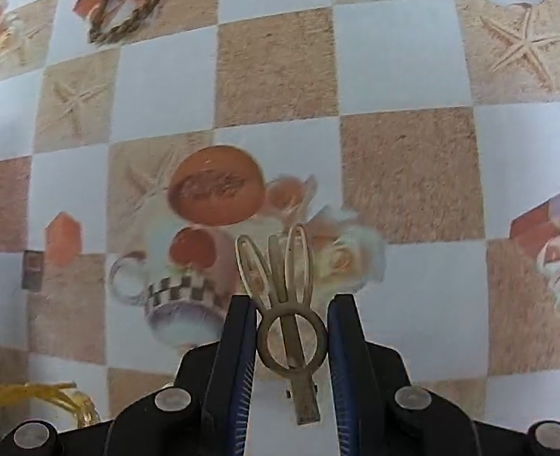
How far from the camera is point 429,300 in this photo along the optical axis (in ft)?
0.672

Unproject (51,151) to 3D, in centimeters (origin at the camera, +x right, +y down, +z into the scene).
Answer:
(-14.7, -4.7, 27.1)

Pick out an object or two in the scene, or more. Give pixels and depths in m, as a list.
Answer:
- gold bunny-ear hair clip (290, 306): 0.125 m

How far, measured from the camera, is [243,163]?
235 mm

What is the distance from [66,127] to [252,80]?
0.415 feet

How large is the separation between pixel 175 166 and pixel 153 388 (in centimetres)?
12.1

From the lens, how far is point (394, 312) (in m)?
0.208

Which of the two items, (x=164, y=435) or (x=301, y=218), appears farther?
(x=301, y=218)

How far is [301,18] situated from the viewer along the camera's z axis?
23.5cm

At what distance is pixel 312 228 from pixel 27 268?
7.27 inches

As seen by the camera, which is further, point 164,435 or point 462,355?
point 462,355

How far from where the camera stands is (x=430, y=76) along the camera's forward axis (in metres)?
0.214

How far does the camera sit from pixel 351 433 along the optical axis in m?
0.078

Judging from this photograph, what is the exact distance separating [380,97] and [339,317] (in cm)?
14.3

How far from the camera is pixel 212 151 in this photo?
24.0 centimetres

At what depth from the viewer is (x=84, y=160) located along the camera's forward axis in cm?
26.3

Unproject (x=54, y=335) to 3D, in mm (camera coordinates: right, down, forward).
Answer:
(-137, 68, 257)

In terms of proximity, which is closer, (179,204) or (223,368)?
(223,368)
